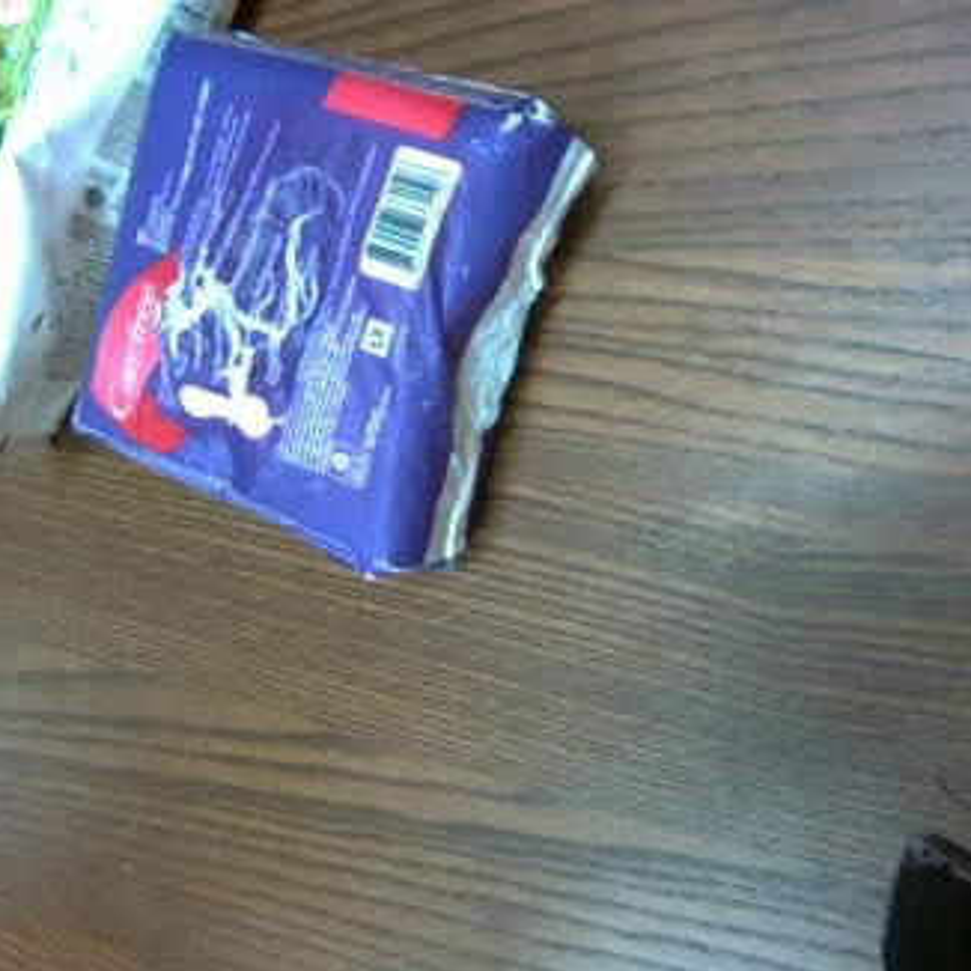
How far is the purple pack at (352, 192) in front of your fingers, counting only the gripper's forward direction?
The axial distance from the jaws to the purple pack at (352, 192) is 189 millimetres.
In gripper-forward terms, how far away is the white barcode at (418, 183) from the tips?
The approach-axis offset between the TCP and the white barcode at (418, 183) is 183 millimetres.
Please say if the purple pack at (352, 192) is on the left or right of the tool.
Horizontally, the purple pack at (352, 192) is offset from the gripper to the left.
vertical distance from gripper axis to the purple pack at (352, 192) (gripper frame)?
In gripper coordinates, the vertical delta from the gripper's pointing axis to the purple pack at (352, 192) is 47 millimetres up.
